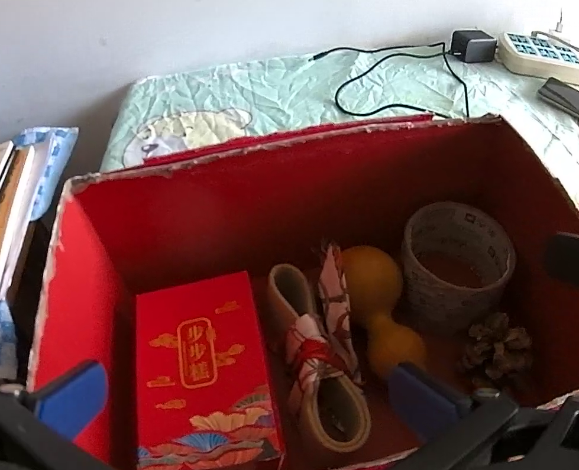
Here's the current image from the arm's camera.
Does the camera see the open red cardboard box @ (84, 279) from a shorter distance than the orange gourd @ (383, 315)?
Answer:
Yep
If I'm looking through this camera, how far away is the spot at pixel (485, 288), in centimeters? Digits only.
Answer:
26.2
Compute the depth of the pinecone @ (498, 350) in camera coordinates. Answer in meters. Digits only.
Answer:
0.250
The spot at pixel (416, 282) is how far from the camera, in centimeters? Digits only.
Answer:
28.7
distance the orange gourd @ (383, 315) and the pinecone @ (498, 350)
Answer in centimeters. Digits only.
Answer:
8.1
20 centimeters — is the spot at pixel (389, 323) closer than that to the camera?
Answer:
Nope
